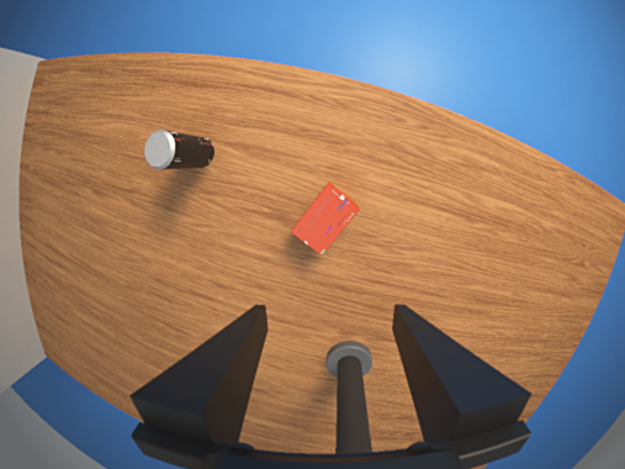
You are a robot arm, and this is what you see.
[INFO] camera range to point (x=112, y=410): 168.7 cm
[INFO] the box located at (x=326, y=219) camera distance: 39.6 cm
[INFO] lens-to-point (x=125, y=168) distance: 46.7 cm
[INFO] the can located at (x=178, y=151) distance to camera: 32.8 cm
[INFO] viewer distance to point (x=429, y=4): 84.9 cm
[INFO] point (x=480, y=270) depth: 45.2 cm
[INFO] shallower of point (x=377, y=226) and point (x=387, y=38): Point (x=377, y=226)
